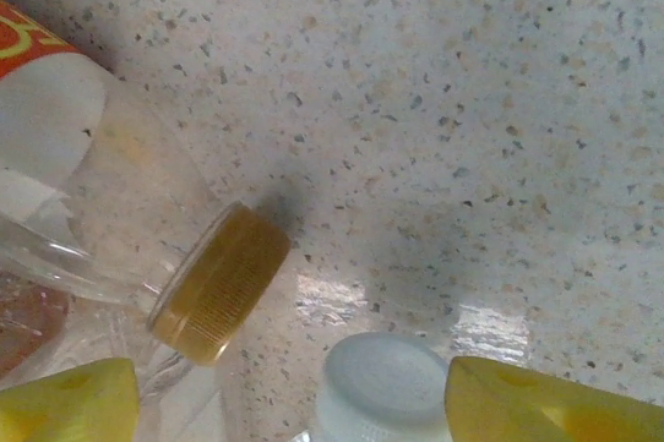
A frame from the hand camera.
Input: If a finger tracing straight across the picture must touch the white cap at pixel (381, 437) before the gold cap at pixel (230, 272), does it start from the left or right?
Options: right | left
Output: right
Input: With y measured upward from the image's bottom edge, is the y of the gold cap at pixel (230, 272) less than the y of the white cap at pixel (381, 437)?
Options: yes | no
Output: no
Input: If the photo is trimmed a little at a time from the top, which of the gold cap at pixel (230, 272) or the white cap at pixel (381, 437) gets cut off first?
Options: the gold cap | the white cap
Output: the gold cap
Input: Pushing the gold cap at pixel (230, 272) leftward: does that bring it nearer the image centre?
Options: yes | no
Output: no
